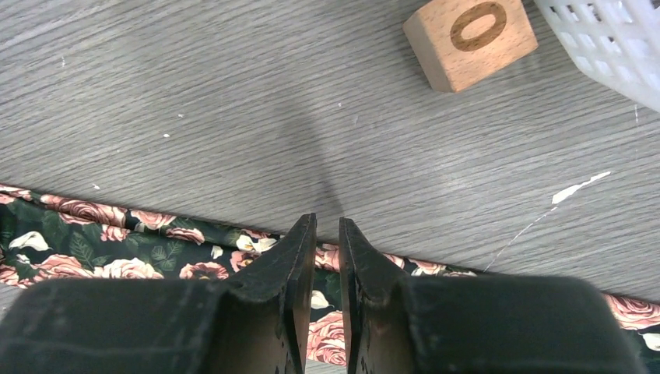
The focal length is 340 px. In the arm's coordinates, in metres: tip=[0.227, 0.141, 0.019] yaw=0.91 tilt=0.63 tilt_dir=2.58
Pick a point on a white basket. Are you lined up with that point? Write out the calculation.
White basket: pixel (605, 30)
Where the gripper would land if lowered vertically: (327, 218)
Error right in the image ≈ 0.083 m
Error up in the image ≈ 0.074 m
Image right, in the arm's axes = (cos(yaw), sin(yaw)) = (cos(0.91), sin(0.91)) = (0.614, 0.790)
Image up, in the arm's axes = (-sin(yaw), cos(yaw)) = (-0.790, 0.614)
Move = error right × image right + error up × image up = 0.083 × (0.614, 0.790) + 0.074 × (-0.790, 0.614) = (-0.007, 0.111) m
Goal = tip + move = (0.227, 0.141) + (-0.007, 0.111) = (0.220, 0.252) m
Distance to move = √((-0.007)² + 0.111²) = 0.111 m
Lined up (within 0.02 m)? 0.111 ≥ 0.02, so no
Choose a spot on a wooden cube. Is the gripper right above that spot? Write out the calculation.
Wooden cube: pixel (471, 35)
Where the gripper would land if lowered vertically: (327, 218)
Error right in the image ≈ 0.049 m
Error up in the image ≈ 0.074 m
Image right, in the arm's axes = (cos(yaw), sin(yaw)) = (cos(0.91), sin(0.91)) = (0.614, 0.790)
Image up, in the arm's axes = (-sin(yaw), cos(yaw)) = (-0.790, 0.614)
Move = error right × image right + error up × image up = 0.049 × (0.614, 0.790) + 0.074 × (-0.790, 0.614) = (-0.028, 0.084) m
Goal = tip + move = (0.227, 0.141) + (-0.028, 0.084) = (0.199, 0.225) m
Distance to move = √((-0.028)² + 0.084²) = 0.089 m
Lined up (within 0.02 m)? 0.089 ≥ 0.02, so no
